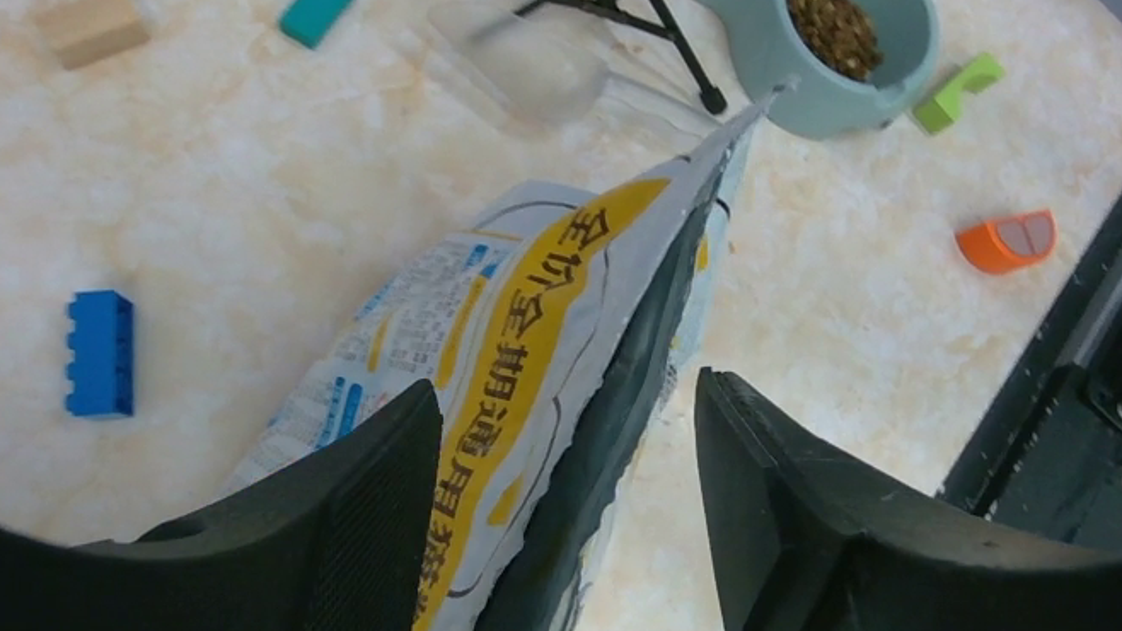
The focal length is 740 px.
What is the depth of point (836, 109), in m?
0.52
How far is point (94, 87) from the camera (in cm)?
43.2
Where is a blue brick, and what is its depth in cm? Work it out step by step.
Pixel: (99, 352)
Opposite edges: (100, 290), (100, 418)
Size in the image = 418 - 290 = 128 px
Physical size ≈ 6.5 cm
Distance from the camera = focal length × physical size / size in the image = 740 × 6.5 / 128 = 37.6 cm
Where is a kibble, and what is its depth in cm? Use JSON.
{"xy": [836, 26], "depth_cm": 55.9}
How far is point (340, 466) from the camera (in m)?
0.10
